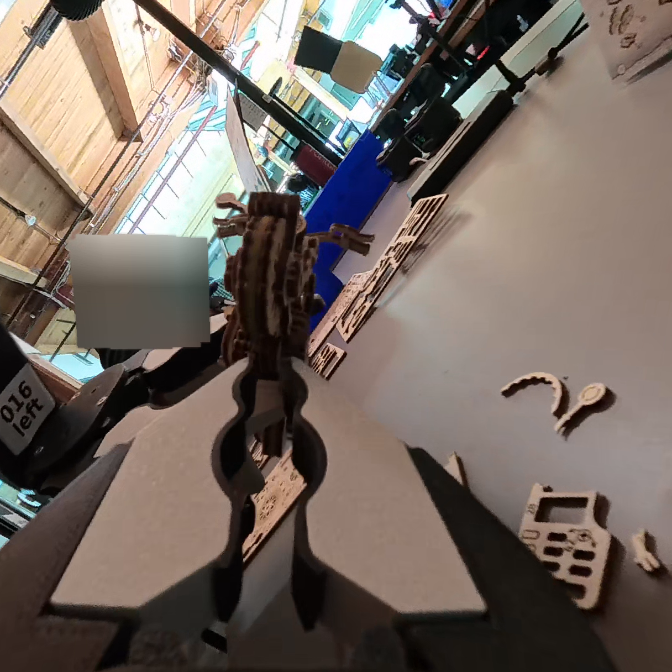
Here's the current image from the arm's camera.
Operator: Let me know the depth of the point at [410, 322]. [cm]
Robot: About 36.4 cm.
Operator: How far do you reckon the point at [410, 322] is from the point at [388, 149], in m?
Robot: About 0.540 m.
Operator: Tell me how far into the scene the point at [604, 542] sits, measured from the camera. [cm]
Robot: About 12.3 cm.
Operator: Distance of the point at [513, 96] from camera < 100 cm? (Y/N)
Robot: Y.
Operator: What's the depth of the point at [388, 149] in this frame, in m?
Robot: About 0.819 m.
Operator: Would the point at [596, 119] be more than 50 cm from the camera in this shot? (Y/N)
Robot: N.
